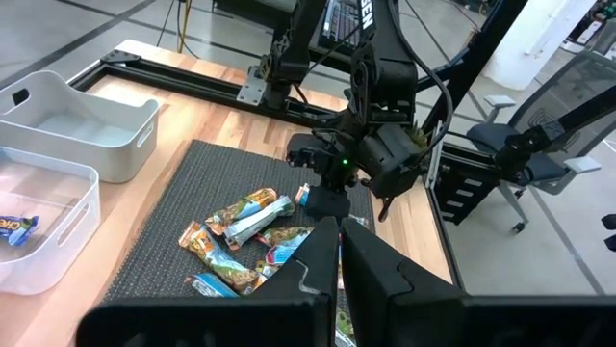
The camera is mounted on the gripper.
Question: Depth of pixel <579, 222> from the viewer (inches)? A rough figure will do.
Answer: 88 in.

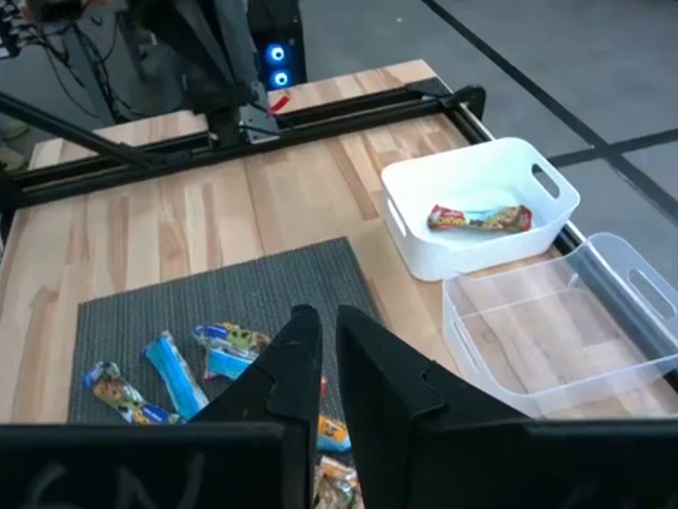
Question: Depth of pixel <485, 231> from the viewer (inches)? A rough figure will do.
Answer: 24 in.

